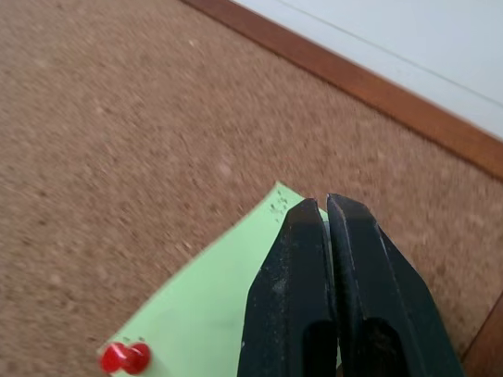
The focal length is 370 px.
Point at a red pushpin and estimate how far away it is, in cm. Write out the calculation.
Position in the image: (124, 358)
Edge pixels: (101, 357), (150, 359)
Size in pixels = √((150 - 101)² + (359 - 357)²) = 49 px
True size ≈ 1.3 cm
Depth = focal length · true size / size in pixels = 370 · 1.3 / 49 = 9.8 cm
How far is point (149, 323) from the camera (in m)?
0.10
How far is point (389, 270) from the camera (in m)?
0.07
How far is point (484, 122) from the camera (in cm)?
16.3
